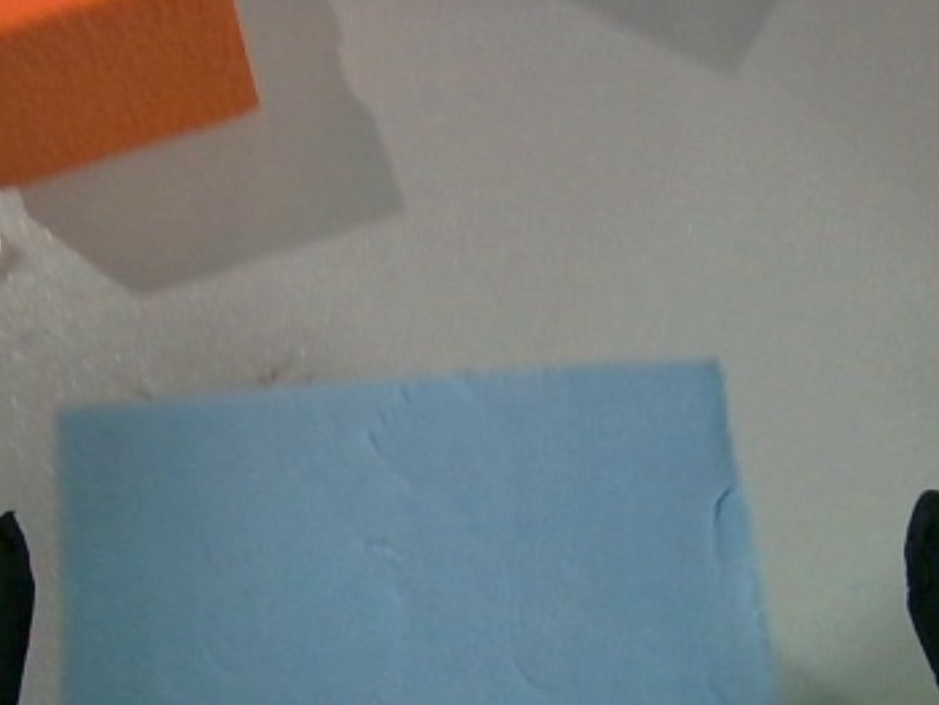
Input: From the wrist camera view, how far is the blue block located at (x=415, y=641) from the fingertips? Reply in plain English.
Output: Measured from the fingertips, the blue block located at (x=415, y=641) is 1.6 centimeters away.
